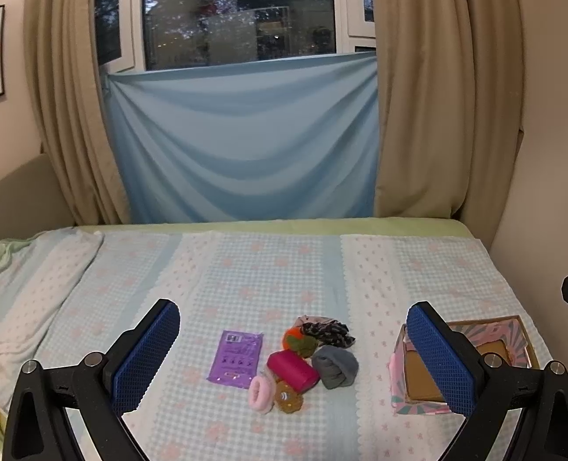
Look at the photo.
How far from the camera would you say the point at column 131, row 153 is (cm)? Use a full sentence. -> The distance from the camera to the point at column 131, row 153 is 107.5 cm.
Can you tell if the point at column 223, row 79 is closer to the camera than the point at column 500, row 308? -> No
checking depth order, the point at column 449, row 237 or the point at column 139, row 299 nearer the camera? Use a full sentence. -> In the depth comparison of the point at column 449, row 237 and the point at column 139, row 299, the closer one is the point at column 139, row 299.
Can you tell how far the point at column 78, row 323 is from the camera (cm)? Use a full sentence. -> The estimated depth of the point at column 78, row 323 from the camera is 61.7 cm.
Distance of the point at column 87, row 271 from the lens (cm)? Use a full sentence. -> The distance between the lens and the point at column 87, row 271 is 82.1 cm.
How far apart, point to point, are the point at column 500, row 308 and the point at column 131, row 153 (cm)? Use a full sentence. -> The distance separating the point at column 500, row 308 and the point at column 131, row 153 is roughly 156.7 cm.
